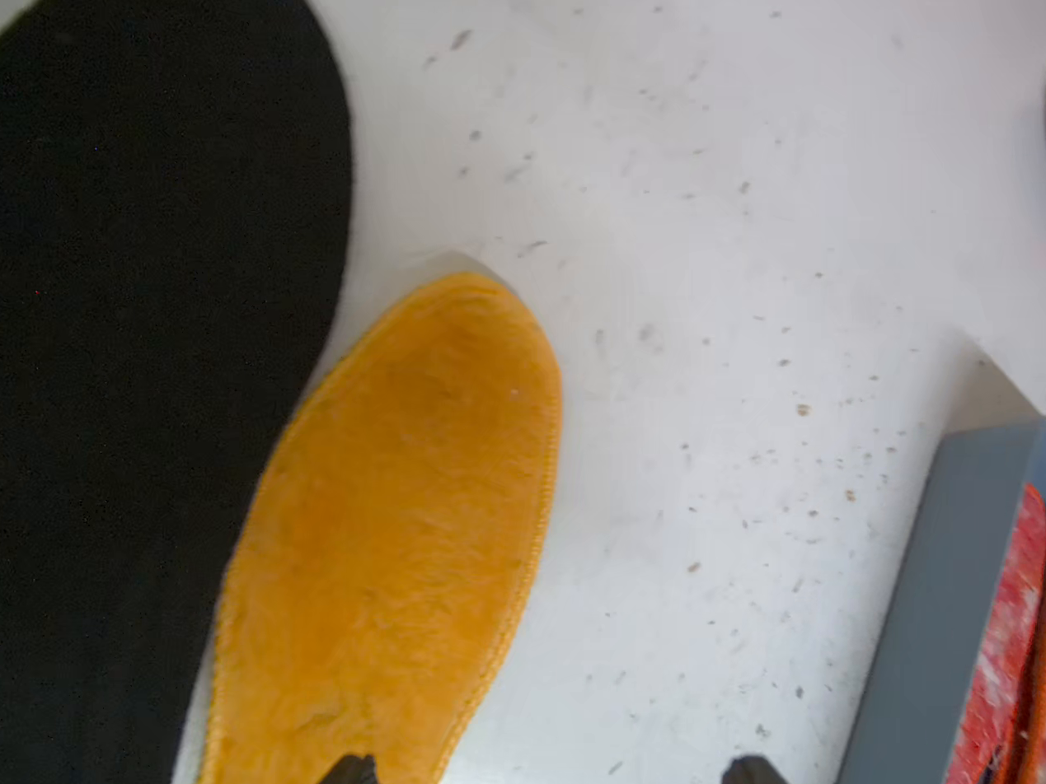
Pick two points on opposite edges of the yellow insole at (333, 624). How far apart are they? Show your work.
Real span ≈ 7.4 cm
Edges: (224, 584), (490, 682)
Apparent span = √((490 − 224)² + (682 − 584)²) = 283 px
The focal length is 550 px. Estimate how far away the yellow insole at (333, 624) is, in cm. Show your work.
Distance from the camera = focal length × real span ÷ apparent span = 550 × 7.4 ÷ 283 = 14.4 cm
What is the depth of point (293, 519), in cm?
13.8
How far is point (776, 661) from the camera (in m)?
0.221
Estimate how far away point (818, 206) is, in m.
0.221
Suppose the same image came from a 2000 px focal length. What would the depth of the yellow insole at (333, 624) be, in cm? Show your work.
Distance from the camera = focal length × real span ÷ apparent span = 2000 × 7.4 ÷ 283 = 52.3 cm
